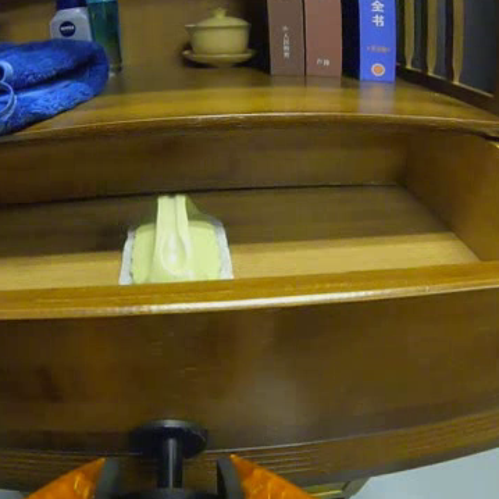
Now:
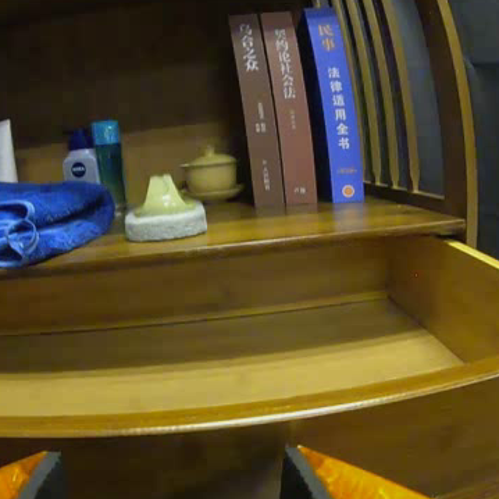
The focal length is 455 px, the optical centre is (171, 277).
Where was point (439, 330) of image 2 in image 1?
[467, 232]
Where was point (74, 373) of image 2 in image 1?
[58, 257]
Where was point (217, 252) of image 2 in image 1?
[223, 122]
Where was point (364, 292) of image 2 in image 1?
[385, 182]
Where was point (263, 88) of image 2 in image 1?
out of view
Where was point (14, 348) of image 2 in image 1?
out of view
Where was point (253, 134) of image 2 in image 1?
out of view
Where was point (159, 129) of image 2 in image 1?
out of view
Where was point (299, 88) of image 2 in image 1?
out of view
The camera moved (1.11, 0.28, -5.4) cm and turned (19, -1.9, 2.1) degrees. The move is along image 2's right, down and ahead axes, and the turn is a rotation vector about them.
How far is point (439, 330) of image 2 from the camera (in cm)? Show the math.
Same point in image 1: (467, 232)
Lens distortion: too large to triangulate
Depth ≈ 35.7 cm
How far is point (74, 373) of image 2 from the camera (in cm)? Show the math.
Same point in image 1: (58, 257)
Lens distortion: too large to triangulate
Depth ≈ 40.3 cm
